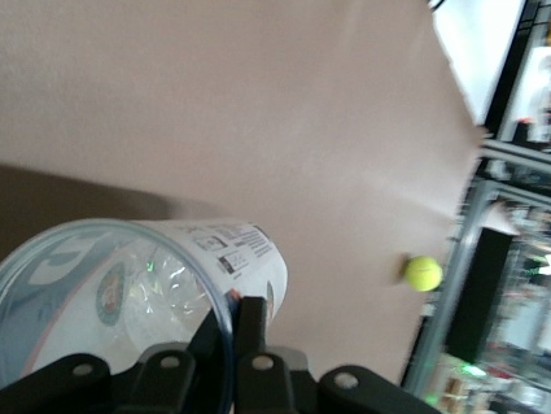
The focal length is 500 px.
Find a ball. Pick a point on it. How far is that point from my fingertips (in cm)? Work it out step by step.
Where the fingertips would meet: at (235, 345), depth ≈ 16.4 cm
Ball: at (423, 271), depth ≈ 96.9 cm
Forward = object depth - fingertip depth = 96.9 - 16.4 = 80.5 cm
Right of the fingertips ≈ 31.2 cm
Down from the fingertips ≈ 16.4 cm
Distance = √(forward² + right² + down²) = √(80.5² + 31.2² + 16.4²) = 87.9 cm
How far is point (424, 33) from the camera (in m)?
0.699
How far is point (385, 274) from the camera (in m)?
0.870
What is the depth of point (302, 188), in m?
0.503
